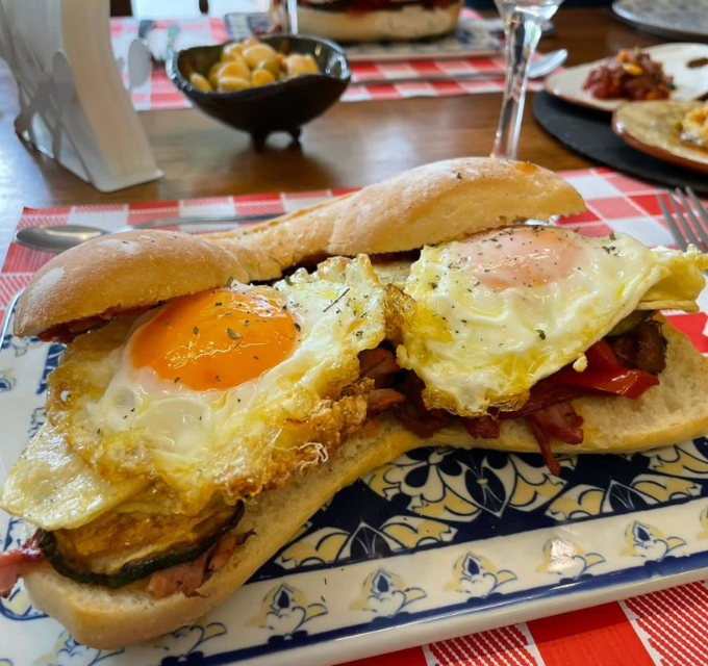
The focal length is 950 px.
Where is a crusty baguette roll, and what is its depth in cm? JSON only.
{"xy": [289, 240], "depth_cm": 45.0}
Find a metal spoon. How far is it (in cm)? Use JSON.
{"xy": [87, 232], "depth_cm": 50.6}
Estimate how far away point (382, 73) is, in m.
0.76
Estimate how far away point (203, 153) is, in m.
0.62
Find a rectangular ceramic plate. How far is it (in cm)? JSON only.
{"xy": [414, 50], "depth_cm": 78.1}
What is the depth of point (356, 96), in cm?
71.1
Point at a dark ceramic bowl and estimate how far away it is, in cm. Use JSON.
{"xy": [269, 97], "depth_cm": 57.4}
